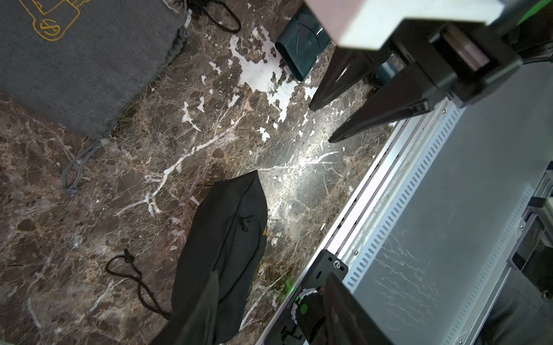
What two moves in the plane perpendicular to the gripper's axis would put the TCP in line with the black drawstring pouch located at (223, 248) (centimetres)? Left 5.4 cm, down 8.9 cm.
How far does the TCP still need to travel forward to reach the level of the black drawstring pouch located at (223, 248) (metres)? 0.101 m.
